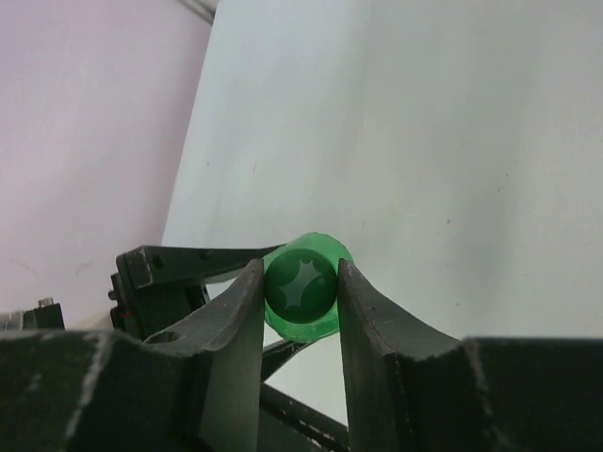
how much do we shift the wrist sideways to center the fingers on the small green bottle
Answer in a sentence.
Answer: The left/right gap between the gripper fingers and the small green bottle measures 1 millimetre to the left.
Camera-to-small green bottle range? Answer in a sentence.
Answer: From the lens, the small green bottle is about 137 millimetres away.
